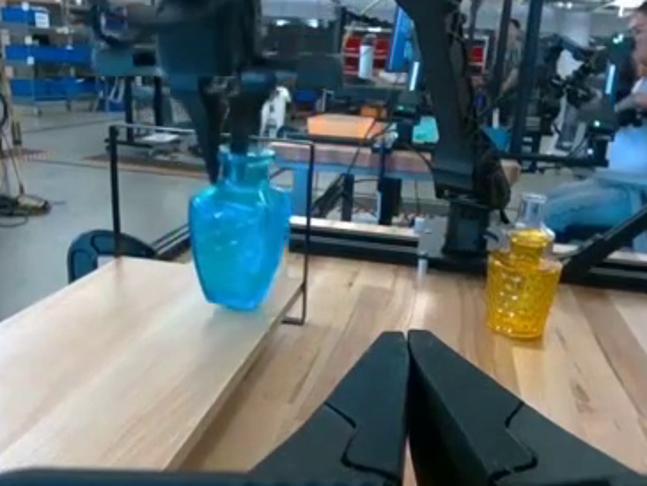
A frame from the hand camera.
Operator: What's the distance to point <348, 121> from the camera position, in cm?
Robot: 214.5 cm
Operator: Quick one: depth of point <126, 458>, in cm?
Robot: 30.7 cm
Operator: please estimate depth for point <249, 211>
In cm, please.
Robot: 46.7 cm
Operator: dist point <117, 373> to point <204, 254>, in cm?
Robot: 13.0 cm
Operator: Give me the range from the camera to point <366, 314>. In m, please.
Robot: 0.604 m
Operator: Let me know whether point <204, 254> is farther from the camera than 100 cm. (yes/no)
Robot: no
